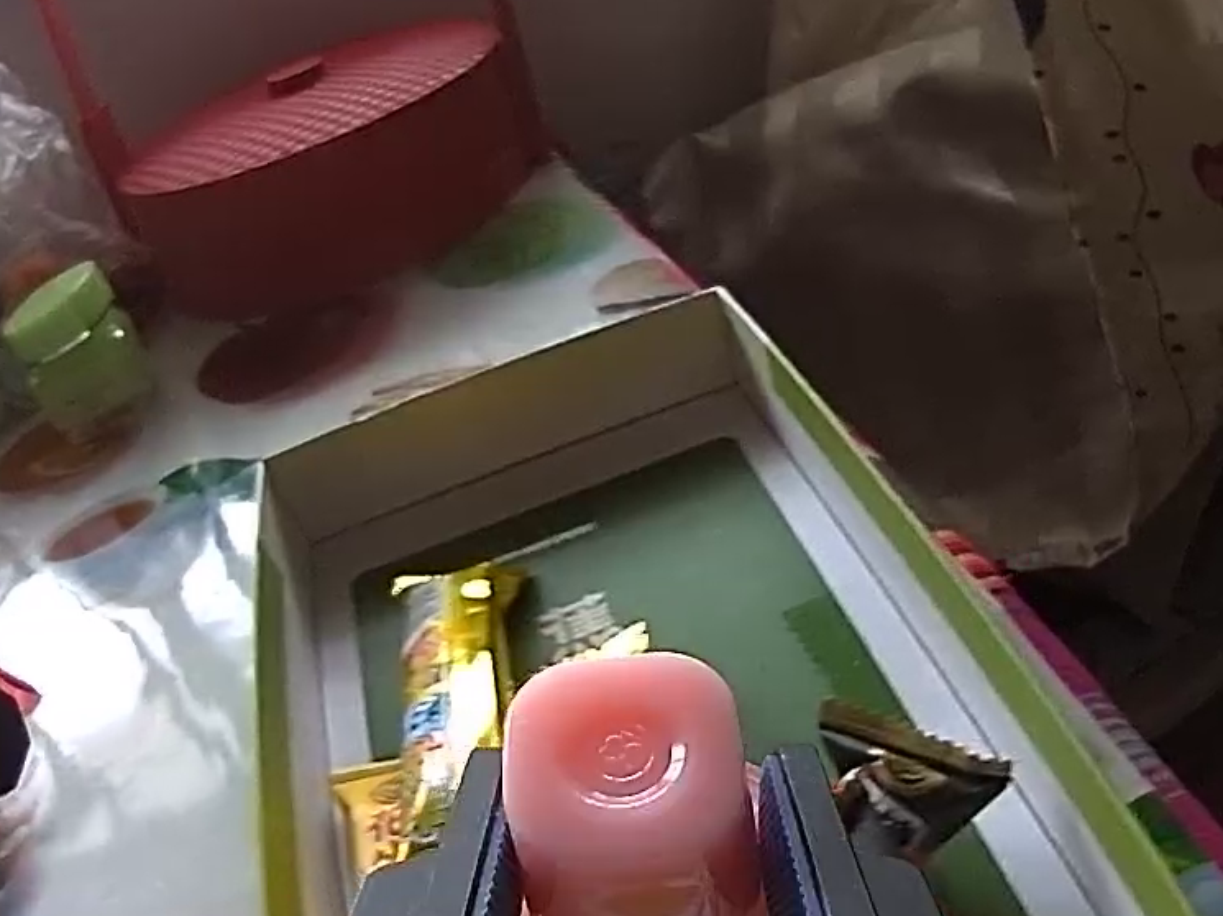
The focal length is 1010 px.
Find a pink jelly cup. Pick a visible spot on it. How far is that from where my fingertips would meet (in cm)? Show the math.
Where the fingertips would meet: pixel (639, 791), depth ≈ 12.9 cm
Pink jelly cup: pixel (621, 757), depth ≈ 9.8 cm
Forward = object depth - fingertip depth = 9.8 - 12.9 = -3.1 cm
Right of the fingertips ≈ -0.2 cm
Down from the fingertips ≈ -1.2 cm
Total distance = sqrt(forward^2 + right^2 + down^2) = sqrt((-3.1)^2 + (-0.2)^2 + (-1.2)^2) = 3.3 cm
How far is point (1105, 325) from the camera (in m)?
0.496
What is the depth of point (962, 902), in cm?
17.1
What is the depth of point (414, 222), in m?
0.439
